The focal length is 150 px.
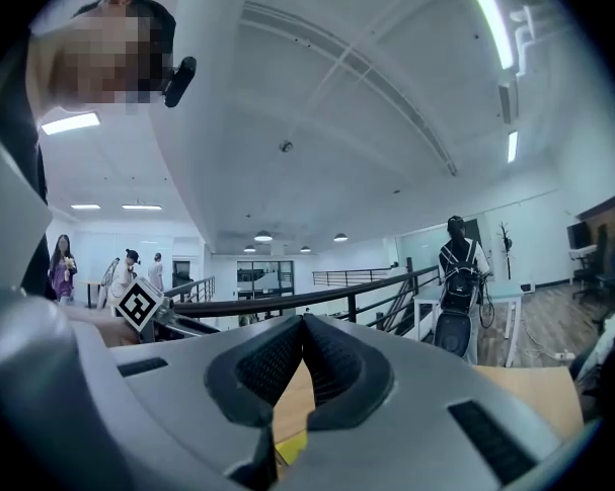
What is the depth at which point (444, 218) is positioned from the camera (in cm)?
387.0

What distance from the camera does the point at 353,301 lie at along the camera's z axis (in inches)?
49.96

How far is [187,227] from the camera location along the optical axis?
4.350 meters

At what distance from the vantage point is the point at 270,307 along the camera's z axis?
0.934 meters

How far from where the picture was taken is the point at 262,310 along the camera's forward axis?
3.003ft

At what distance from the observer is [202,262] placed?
14.619 feet

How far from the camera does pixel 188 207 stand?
197.1 centimetres

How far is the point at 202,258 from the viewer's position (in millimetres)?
4485

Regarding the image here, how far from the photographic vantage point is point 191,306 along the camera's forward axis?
28.30 inches

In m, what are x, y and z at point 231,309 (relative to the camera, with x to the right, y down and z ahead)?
(-0.448, 0.383, 0.818)

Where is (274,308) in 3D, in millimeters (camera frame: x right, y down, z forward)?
(-216, 411, 947)

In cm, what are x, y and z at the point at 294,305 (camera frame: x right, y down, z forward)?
(-8.8, 40.8, 100.6)
